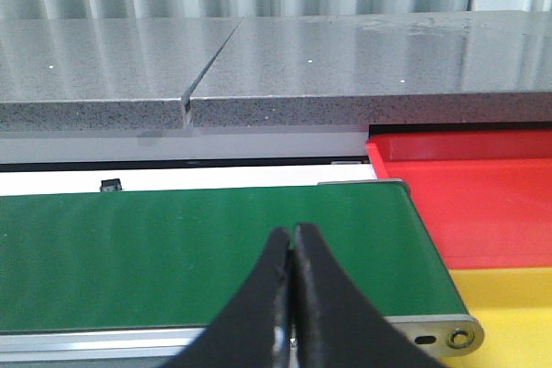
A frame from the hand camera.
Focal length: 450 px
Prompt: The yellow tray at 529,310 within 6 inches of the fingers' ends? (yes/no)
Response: no

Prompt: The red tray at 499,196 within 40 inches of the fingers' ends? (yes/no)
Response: yes

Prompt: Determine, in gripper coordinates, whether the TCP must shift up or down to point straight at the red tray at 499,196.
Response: down

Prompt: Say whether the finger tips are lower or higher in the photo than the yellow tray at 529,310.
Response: higher

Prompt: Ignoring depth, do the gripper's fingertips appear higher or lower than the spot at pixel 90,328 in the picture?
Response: higher

